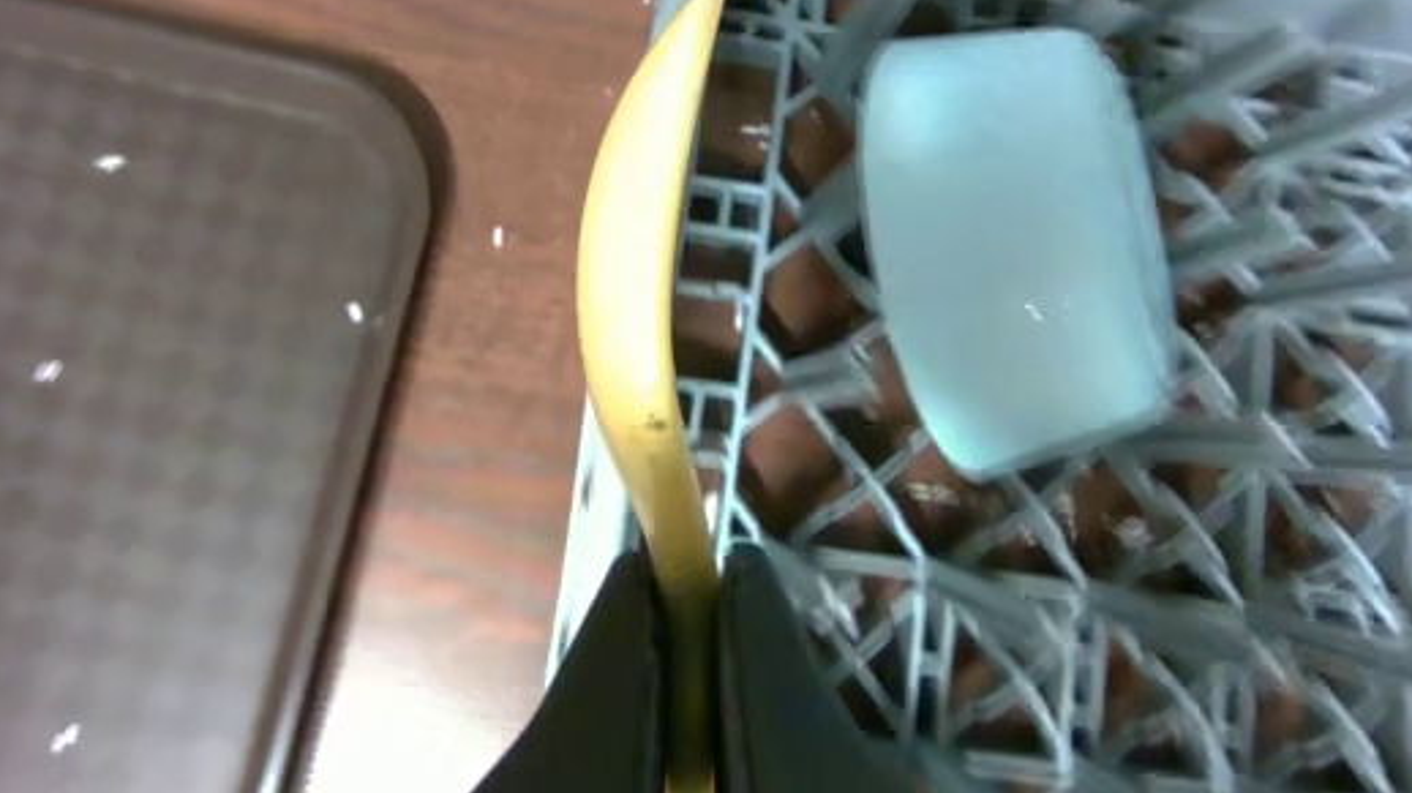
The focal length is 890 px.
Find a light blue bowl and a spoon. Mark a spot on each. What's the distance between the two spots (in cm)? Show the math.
Light blue bowl: at (1020, 249), depth ≈ 18.8 cm
Spoon: at (639, 333), depth ≈ 8.7 cm
Difference in the image plane ≈ 7.9 cm
Depth difference = 18.8 - 8.7 = 10.1 cm
Straight-line distance = √(difference in the image plane² + depth difference²) = √(7.9² + 10.1²) = 12.8 cm
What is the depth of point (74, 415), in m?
0.281
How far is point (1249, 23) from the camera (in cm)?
29.9
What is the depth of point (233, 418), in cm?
28.4
